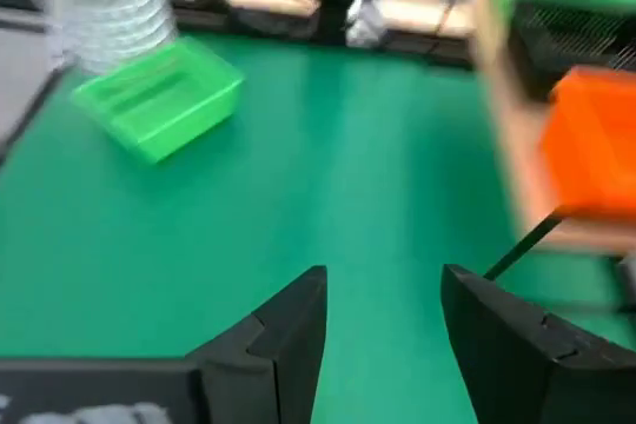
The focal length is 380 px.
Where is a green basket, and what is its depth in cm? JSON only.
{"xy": [165, 98], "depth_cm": 50.0}
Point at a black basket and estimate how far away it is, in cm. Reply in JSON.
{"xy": [563, 35], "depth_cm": 39.7}
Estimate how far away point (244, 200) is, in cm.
43.8
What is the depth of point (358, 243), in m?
0.43
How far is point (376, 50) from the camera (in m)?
0.62
